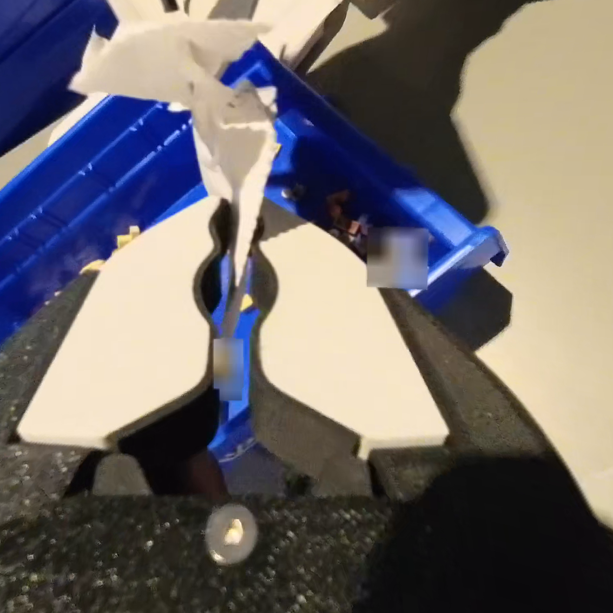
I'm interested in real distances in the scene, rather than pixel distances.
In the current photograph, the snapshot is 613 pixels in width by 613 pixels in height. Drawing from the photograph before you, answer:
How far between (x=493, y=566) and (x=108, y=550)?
4.2 centimetres

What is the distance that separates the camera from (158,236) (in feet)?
0.325

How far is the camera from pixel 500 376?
0.245 m

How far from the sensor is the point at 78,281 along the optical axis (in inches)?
3.33

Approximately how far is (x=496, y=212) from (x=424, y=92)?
0.101 metres

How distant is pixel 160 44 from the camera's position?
0.075 meters

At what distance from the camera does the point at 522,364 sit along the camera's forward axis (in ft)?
0.801

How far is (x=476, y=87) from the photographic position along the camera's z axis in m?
0.286

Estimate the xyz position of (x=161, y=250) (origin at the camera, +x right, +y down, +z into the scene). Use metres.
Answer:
(-0.034, -0.014, 0.096)

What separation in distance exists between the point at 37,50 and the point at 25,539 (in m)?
0.473

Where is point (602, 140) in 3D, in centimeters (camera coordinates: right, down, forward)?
(16.0, -9.6, 25.8)

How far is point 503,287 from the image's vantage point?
0.254m

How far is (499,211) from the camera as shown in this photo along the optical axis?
0.264 m

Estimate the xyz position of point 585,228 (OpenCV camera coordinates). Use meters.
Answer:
(0.141, -0.045, 0.251)

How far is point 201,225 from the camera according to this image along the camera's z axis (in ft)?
0.343
